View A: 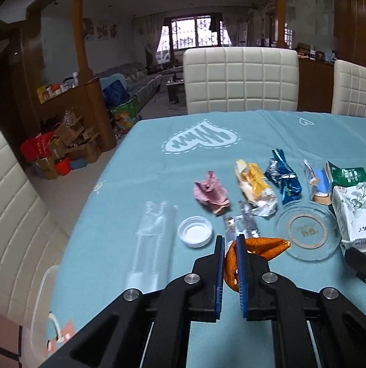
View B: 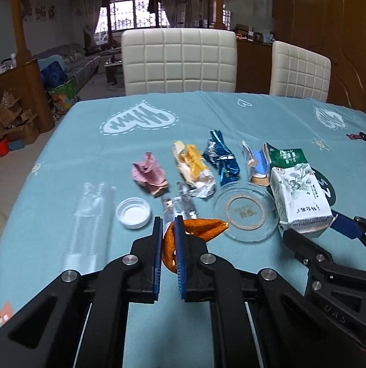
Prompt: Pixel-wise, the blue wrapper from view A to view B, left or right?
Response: Left.

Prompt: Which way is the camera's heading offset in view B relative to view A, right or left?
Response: Right.

